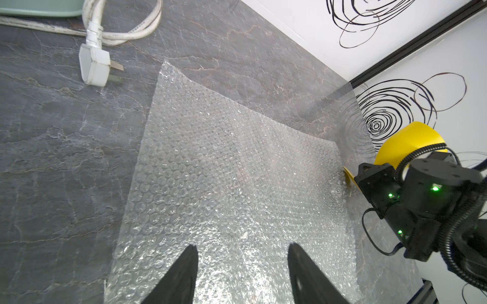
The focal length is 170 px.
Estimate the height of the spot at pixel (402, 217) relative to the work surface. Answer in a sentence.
It's 10.9 centimeters up.
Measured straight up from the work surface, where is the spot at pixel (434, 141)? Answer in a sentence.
Its height is 17.3 centimeters.
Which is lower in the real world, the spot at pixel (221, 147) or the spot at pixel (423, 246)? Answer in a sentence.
It's the spot at pixel (221, 147).
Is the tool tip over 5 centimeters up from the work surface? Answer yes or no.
yes
